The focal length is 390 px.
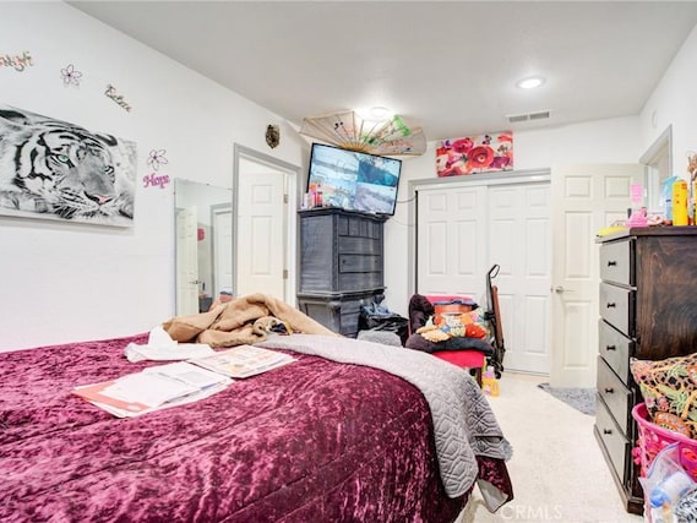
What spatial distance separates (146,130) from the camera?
2.45m

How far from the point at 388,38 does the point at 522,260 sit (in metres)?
2.63

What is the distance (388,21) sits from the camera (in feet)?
7.00

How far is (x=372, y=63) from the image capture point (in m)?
2.59

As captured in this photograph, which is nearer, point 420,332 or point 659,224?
point 659,224

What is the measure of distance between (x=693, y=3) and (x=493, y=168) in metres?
2.11

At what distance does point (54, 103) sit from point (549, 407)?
12.3ft

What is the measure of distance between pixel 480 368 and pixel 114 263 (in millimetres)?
2763

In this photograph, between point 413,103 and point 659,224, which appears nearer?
point 659,224

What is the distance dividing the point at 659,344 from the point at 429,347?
1742 mm

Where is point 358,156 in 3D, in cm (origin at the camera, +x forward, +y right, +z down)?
(395, 11, -108)

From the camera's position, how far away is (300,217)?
380 centimetres

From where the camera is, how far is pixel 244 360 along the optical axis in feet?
4.81

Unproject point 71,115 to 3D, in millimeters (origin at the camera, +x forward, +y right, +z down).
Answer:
(2081, -1444, -763)

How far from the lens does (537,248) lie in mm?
3886

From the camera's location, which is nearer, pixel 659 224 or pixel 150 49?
pixel 659 224

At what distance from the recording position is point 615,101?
3.08 metres

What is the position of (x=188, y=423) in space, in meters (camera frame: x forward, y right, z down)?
(0.95, -0.39, 0.39)

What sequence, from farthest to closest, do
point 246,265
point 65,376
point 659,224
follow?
point 246,265
point 659,224
point 65,376

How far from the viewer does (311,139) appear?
3.95m

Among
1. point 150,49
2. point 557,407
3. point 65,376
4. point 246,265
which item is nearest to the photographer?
point 65,376

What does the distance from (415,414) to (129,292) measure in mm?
1905

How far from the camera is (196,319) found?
1905mm
